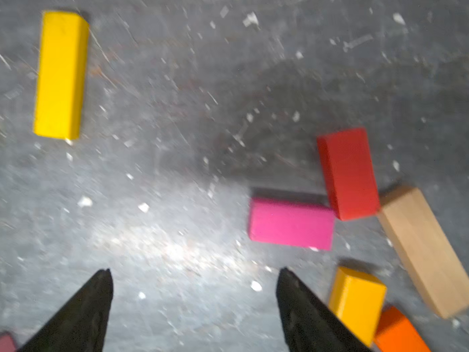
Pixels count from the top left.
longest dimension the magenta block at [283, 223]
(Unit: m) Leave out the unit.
0.064

